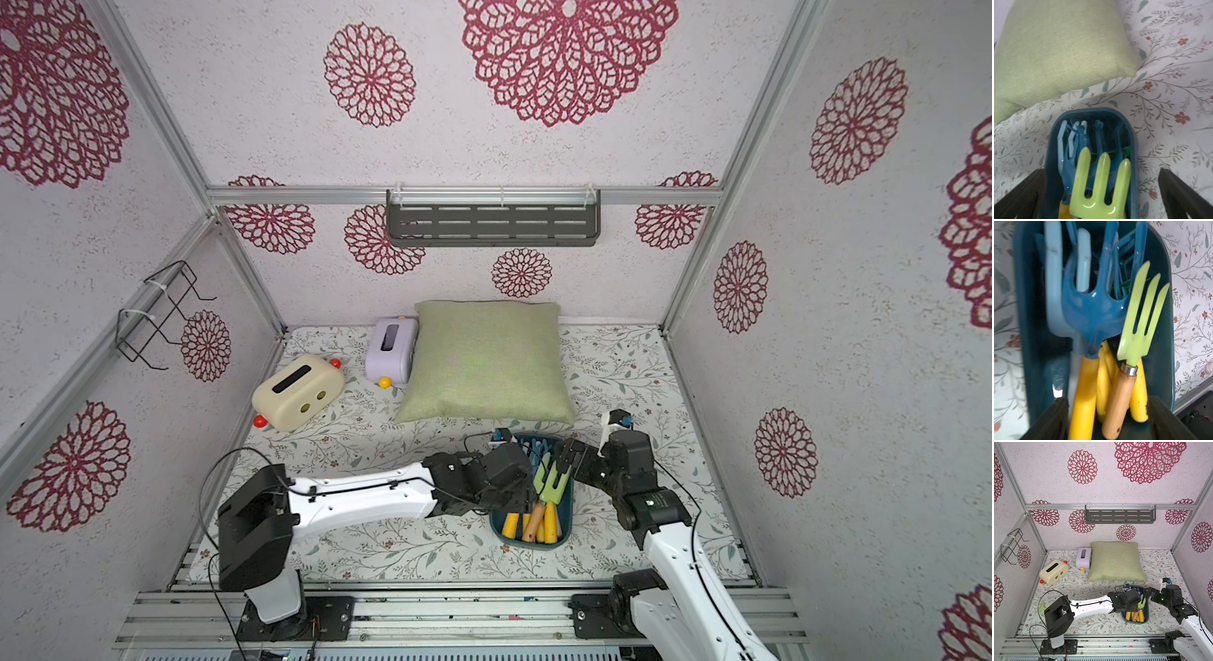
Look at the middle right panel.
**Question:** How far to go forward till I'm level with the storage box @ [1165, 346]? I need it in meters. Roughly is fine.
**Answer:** Around 0.08 meters.

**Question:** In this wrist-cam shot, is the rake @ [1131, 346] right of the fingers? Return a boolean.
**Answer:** True

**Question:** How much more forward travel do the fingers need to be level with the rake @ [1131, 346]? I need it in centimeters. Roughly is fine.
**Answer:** Around 5 centimeters.

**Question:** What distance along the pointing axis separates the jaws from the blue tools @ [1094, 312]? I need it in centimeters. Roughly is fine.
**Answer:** Around 5 centimeters.

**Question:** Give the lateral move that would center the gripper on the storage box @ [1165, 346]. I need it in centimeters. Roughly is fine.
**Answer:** Right 7 centimeters.

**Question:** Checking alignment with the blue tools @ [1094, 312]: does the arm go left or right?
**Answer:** Left.

